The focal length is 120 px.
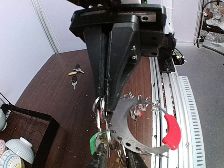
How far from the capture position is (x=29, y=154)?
0.239 metres

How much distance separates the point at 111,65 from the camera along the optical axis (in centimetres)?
9.6

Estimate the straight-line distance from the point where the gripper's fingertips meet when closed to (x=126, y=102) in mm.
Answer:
55

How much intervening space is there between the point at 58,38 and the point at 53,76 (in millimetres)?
374

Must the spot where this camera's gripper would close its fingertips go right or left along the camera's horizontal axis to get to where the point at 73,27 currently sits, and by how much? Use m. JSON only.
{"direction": "left", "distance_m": 0.044}

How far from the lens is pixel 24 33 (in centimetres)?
53.0

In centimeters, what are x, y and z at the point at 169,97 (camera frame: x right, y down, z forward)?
(18.7, 3.5, 38.1)

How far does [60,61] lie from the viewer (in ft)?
2.282

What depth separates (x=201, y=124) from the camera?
0.286m

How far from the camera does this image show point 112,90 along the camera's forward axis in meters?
0.100

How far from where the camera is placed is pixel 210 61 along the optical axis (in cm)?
46.9

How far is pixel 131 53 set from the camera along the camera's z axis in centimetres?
12.0

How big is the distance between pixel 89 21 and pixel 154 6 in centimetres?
6.2

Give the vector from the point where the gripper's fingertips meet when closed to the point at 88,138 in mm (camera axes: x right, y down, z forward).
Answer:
(-82, 102, 236)

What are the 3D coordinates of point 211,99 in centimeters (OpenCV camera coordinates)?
(35.1, 4.5, 33.0)

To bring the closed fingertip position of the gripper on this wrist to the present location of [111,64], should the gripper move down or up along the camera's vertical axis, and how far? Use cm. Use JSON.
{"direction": "up", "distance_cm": 7.1}

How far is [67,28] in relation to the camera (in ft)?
2.294

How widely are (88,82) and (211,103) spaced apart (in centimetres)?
50.2

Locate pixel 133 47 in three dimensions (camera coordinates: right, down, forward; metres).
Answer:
(0.018, -0.039, 0.110)

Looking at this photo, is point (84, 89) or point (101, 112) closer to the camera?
point (101, 112)

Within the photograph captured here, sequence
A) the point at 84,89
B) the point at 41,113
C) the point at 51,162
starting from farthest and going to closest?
the point at 84,89, the point at 41,113, the point at 51,162

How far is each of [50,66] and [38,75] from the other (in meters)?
0.096

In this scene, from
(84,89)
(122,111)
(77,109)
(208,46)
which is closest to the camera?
(122,111)

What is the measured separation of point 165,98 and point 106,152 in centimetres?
35.7

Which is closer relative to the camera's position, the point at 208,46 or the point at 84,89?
the point at 84,89

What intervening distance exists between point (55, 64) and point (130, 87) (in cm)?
51.9

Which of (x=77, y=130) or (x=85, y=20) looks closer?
(x=85, y=20)
